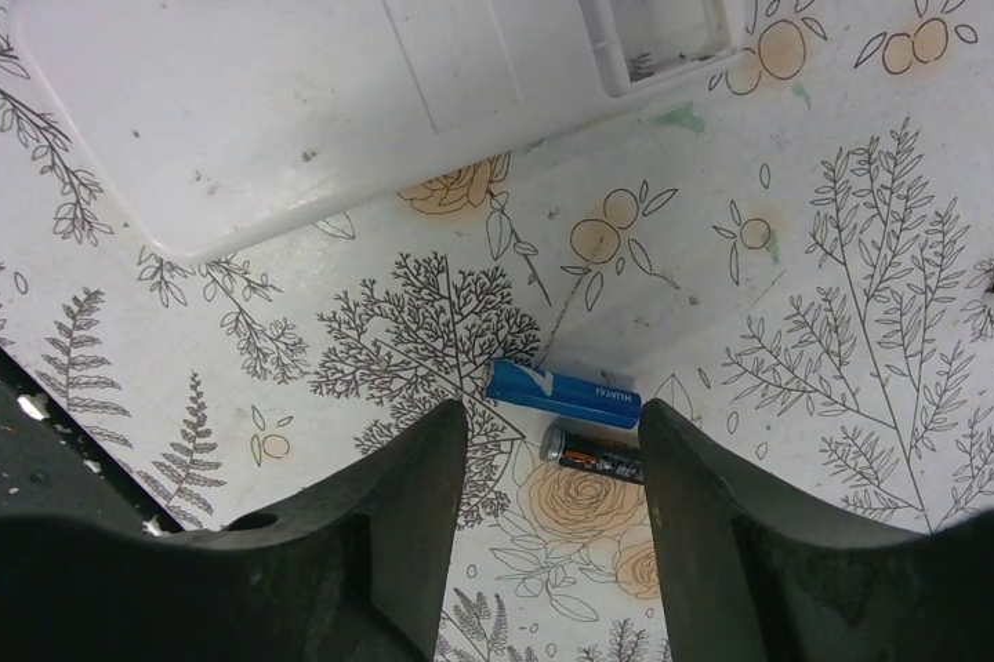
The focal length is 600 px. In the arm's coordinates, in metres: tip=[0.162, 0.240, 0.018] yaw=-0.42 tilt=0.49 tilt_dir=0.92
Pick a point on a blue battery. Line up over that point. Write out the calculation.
Blue battery: pixel (559, 393)
Spot straight below the gripper: (549, 399)
Offset right in the image ≈ 0.003 m
Offset up in the image ≈ 0.001 m
Image right, in the arm's axes = (cos(yaw), sin(yaw)) = (cos(-0.42), sin(-0.42)) = (0.913, -0.408)
Image up, in the arm's axes = (-sin(yaw), cos(yaw)) = (0.408, 0.913)
Move = offset right · image right + offset up · image up = 0.003 · (0.913, -0.408) + 0.001 · (0.408, 0.913) = (0.003, 0.000) m
New position = tip + move = (0.162, 0.240) + (0.003, 0.000) = (0.165, 0.240) m
Length of the move = √(0.003² + 0.000²) = 0.003 m
Lined up to begin with (within 0.02 m)? 0.003 < 0.02, so yes
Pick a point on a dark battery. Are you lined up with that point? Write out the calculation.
Dark battery: pixel (595, 455)
Spot straight below the gripper: (549, 399)
Offset right in the image ≈ 0.013 m
Offset up in the image ≈ -0.021 m
Image right, in the arm's axes = (cos(yaw), sin(yaw)) = (cos(-0.42), sin(-0.42)) = (0.913, -0.408)
Image up, in the arm's axes = (-sin(yaw), cos(yaw)) = (0.408, 0.913)
Move = offset right · image right + offset up · image up = 0.013 · (0.913, -0.408) + (-0.021) · (0.408, 0.913) = (0.003, -0.024) m
New position = tip + move = (0.162, 0.240) + (0.003, -0.024) = (0.165, 0.216) m
Length of the move = √(0.003² + (-0.024)²) = 0.024 m
Lined up (within 0.02 m)? 0.024 ≥ 0.02, so no
